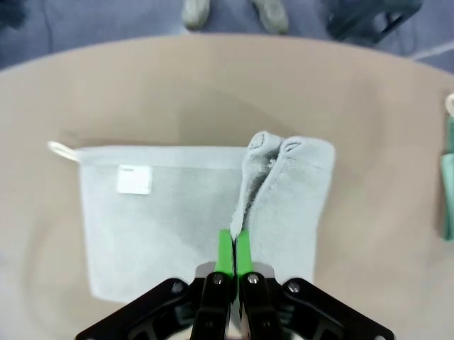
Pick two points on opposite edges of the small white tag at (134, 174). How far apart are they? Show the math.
Actual size ≈ 2.7 cm
Edge pixels: (133, 193), (135, 165)
Size in pixels = √((135 − 133)² + (193 − 165)²) = 28 px
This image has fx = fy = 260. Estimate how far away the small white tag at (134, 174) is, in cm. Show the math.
Distance from the camera = focal length × actual size ÷ size in pixels = 260 × 2.7 ÷ 28 = 25.1 cm
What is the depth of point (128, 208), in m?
0.243
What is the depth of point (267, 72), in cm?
22.5
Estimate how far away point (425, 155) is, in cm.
24.7
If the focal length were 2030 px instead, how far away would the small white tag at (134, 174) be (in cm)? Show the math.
Distance from the camera = focal length × actual size ÷ size in pixels = 2030 × 2.7 ÷ 28 = 195.8 cm
